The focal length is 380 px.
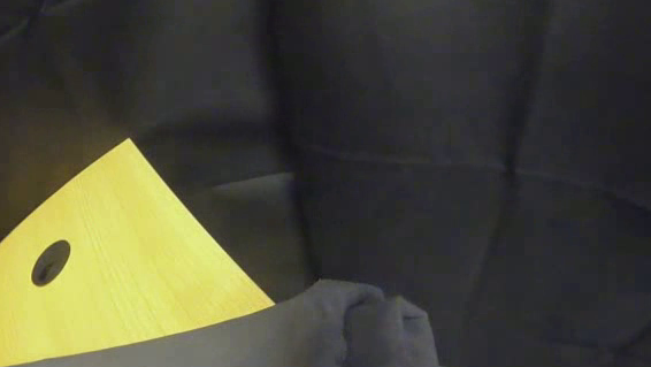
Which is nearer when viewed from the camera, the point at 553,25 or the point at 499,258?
the point at 553,25

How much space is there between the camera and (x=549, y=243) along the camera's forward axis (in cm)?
38.1

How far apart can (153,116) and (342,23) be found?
276 mm

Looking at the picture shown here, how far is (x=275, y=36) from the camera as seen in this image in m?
0.441

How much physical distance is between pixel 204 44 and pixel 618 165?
50.9 centimetres

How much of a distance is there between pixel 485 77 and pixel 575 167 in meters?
0.141

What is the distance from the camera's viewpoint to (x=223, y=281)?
30.1 centimetres

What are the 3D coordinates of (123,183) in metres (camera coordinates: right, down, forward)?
(-0.247, -0.009, 0.405)

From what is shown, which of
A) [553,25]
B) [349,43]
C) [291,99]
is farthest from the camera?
[291,99]

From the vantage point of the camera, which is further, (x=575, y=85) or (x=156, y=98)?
(x=156, y=98)

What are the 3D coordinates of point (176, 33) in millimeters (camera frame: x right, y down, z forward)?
(-189, -220, 407)

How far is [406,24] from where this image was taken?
34.1 centimetres

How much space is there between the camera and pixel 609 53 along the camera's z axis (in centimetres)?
24.6

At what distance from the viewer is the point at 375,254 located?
1.753 feet

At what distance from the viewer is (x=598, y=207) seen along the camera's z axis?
0.324 m

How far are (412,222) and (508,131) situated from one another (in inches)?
7.72

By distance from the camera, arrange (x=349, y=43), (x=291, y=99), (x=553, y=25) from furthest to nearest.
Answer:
(x=291, y=99), (x=349, y=43), (x=553, y=25)

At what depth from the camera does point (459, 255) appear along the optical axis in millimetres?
464

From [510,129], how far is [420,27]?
0.494 feet

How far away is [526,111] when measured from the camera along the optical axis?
1.070 ft

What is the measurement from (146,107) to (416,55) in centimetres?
34.1

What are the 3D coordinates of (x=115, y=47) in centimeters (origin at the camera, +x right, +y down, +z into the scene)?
(-25.1, -19.3, 36.3)

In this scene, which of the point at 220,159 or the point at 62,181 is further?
the point at 220,159
